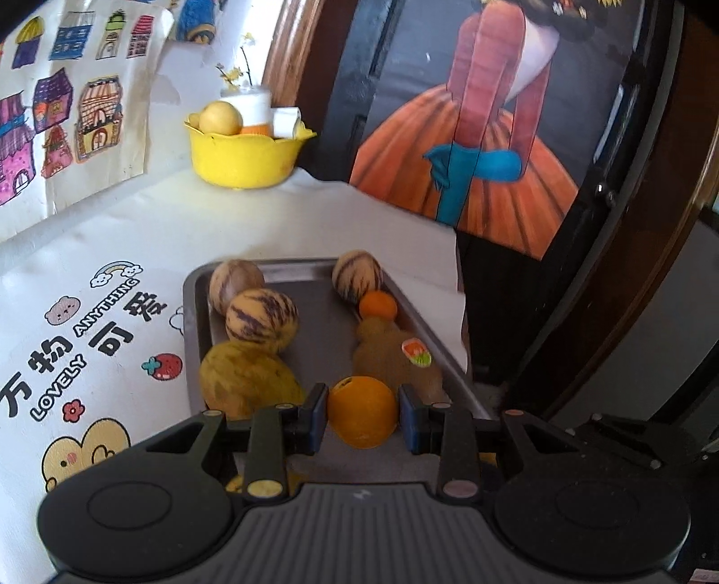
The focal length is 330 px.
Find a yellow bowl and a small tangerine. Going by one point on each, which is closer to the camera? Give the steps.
Yellow bowl: at (245, 155), depth ~ 40.6 cm
Small tangerine: at (379, 306), depth ~ 29.1 cm
Depths: 29.1 < 40.6
Closer to the camera: small tangerine
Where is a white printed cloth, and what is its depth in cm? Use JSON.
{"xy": [90, 279], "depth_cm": 24.4}
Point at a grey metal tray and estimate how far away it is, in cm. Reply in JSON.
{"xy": [314, 324], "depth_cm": 28.9}
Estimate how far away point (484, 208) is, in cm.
81.7
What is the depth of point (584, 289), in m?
0.821
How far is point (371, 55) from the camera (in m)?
0.609
